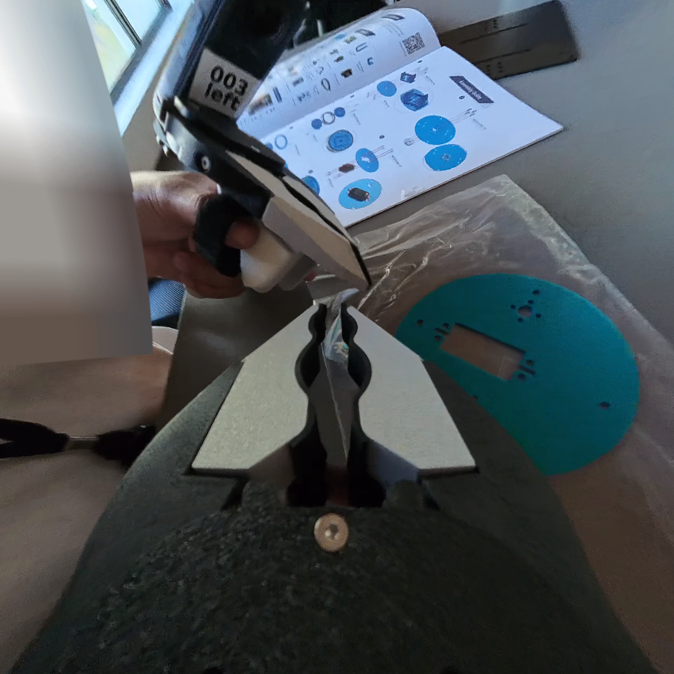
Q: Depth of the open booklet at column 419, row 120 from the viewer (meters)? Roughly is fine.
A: 0.28 m
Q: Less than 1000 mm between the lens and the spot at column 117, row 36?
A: no
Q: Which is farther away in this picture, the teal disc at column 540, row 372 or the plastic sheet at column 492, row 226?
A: the plastic sheet
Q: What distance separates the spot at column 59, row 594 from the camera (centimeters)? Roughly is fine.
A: 15 cm
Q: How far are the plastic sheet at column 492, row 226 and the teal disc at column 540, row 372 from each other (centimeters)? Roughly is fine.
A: 11 cm
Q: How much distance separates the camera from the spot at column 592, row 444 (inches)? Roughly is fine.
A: 5 in
